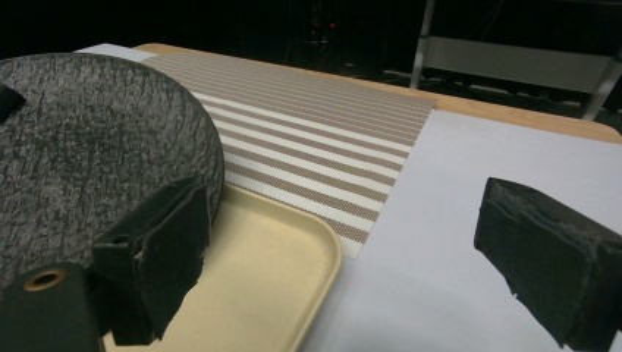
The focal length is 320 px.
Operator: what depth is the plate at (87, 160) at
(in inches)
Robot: 8.9
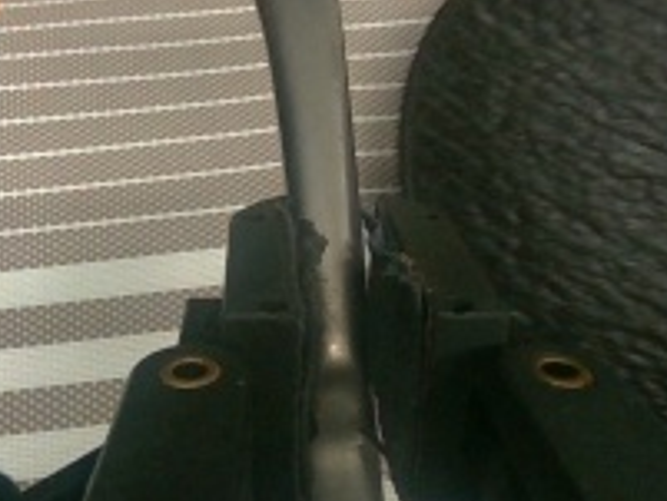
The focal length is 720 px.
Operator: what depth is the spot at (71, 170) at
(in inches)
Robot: 8.1
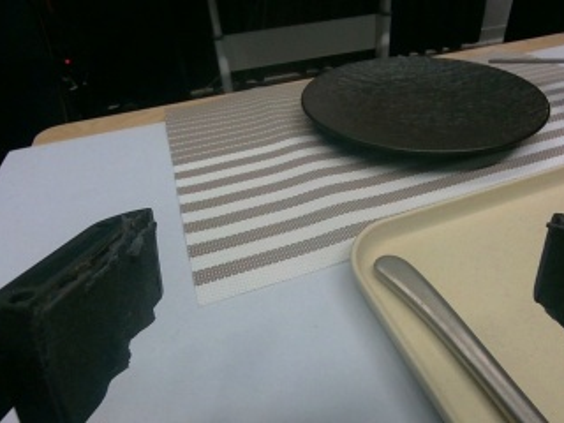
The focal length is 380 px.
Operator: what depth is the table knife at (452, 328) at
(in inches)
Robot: 6.5
